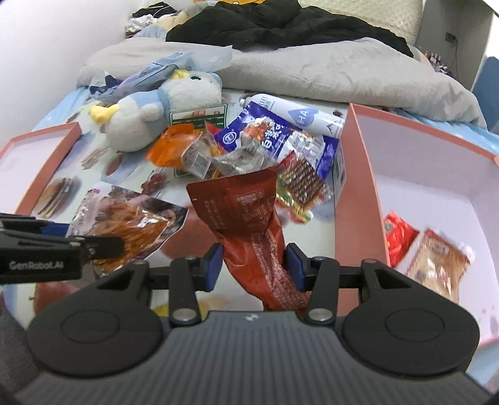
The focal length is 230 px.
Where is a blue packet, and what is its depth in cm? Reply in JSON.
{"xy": [278, 135], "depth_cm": 36.1}
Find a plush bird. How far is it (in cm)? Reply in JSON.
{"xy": [139, 117], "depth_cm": 31.6}
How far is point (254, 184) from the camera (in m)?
0.130
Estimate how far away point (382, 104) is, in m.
0.483
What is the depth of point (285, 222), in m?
0.294
